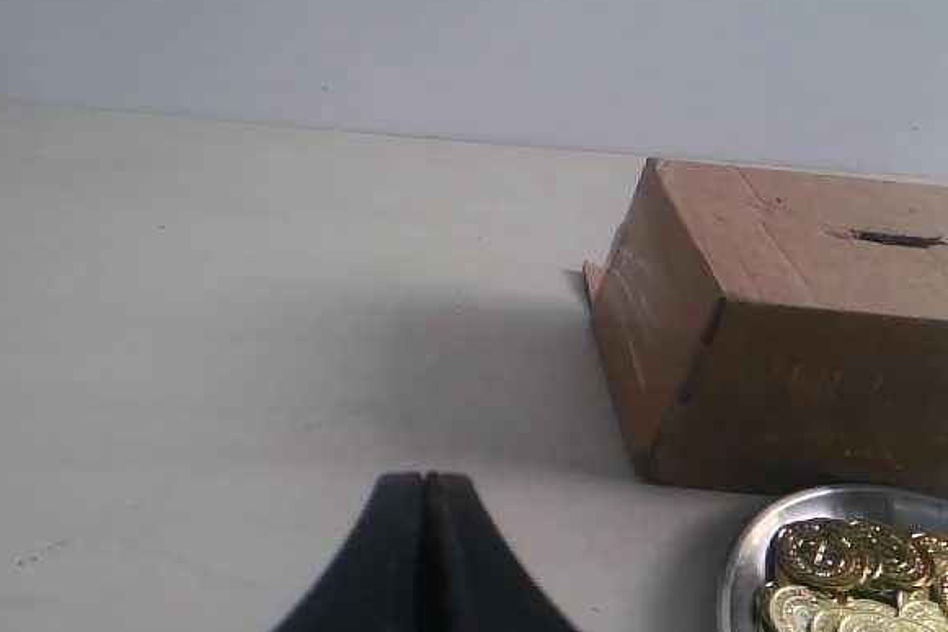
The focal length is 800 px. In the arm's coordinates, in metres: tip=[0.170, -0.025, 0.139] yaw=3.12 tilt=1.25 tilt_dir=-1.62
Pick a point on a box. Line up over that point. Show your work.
Box: pixel (785, 356)
Going straight down, the gripper lands: below the image
Error right in the image ≈ 0.154 m
Error up in the image ≈ 0.168 m
Image right, in the arm's axes = (cos(yaw), sin(yaw)) = (cos(3.12), sin(3.12)) = (-1.000, 0.022)
Image up, in the arm's axes = (-sin(yaw), cos(yaw)) = (-0.022, -1.000)
Move = error right * image right + error up * image up = 0.154 * (-1.000, 0.022) + 0.168 * (-0.022, -1.000) = (-0.158, -0.165) m
Target = tip + move = (0.170, -0.025) + (-0.158, -0.165) = (0.012, -0.190) m
Distance to move = sqrt((-0.158)^2 + (-0.165)^2) = 0.228 m
Lined up already (within 0.02 m)? 0.228 >= 0.02, so no
